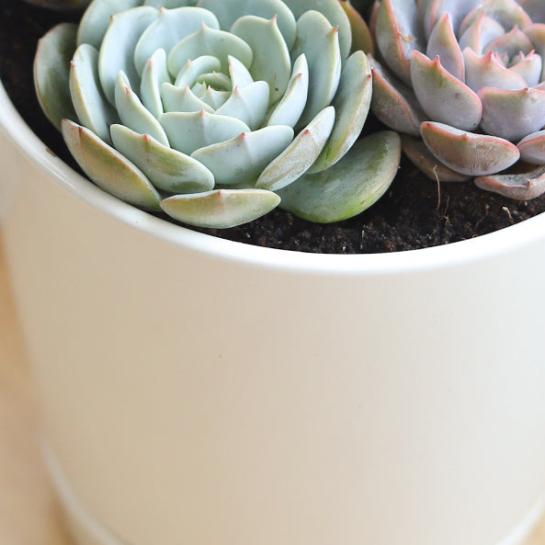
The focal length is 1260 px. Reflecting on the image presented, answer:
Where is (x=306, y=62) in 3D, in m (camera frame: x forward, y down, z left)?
(0.37, -0.06, -0.01)

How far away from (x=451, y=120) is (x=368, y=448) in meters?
0.11

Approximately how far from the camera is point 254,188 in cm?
36

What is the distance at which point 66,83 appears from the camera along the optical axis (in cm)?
40

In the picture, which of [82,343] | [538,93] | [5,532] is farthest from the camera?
[5,532]

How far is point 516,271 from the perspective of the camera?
0.38 m

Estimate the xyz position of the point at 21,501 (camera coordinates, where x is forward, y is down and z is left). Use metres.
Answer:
(0.61, 0.11, 0.12)

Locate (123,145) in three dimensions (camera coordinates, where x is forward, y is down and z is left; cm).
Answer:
(36, -4, 4)

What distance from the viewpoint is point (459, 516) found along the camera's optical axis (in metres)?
0.48

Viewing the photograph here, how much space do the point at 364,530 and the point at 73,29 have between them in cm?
21

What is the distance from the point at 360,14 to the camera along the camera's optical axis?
17.6 inches

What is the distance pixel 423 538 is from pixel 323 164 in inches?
6.8

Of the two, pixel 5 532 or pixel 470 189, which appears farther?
pixel 5 532

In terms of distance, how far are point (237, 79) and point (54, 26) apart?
128 mm

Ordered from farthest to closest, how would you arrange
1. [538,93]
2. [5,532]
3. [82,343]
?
1. [5,532]
2. [82,343]
3. [538,93]

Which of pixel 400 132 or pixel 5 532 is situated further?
pixel 5 532

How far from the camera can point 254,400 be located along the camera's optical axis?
41 cm

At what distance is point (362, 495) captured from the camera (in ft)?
1.46

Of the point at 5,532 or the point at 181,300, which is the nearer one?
the point at 181,300

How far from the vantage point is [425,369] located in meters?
0.40

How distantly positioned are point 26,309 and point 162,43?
14cm

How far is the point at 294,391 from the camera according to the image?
401 millimetres

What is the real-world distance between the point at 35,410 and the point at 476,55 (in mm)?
347
